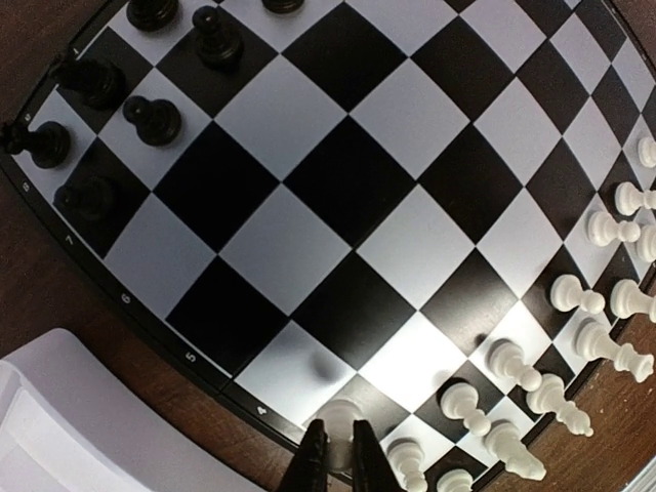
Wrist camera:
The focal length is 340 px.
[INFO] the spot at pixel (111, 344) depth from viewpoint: 12.4 centimeters.
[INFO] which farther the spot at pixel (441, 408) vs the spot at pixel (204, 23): The spot at pixel (441, 408).
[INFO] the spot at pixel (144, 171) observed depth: 10.2 centimeters.
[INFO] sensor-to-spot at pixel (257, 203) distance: 10.8 centimeters.
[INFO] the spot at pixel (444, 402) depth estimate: 12.4 centimeters.
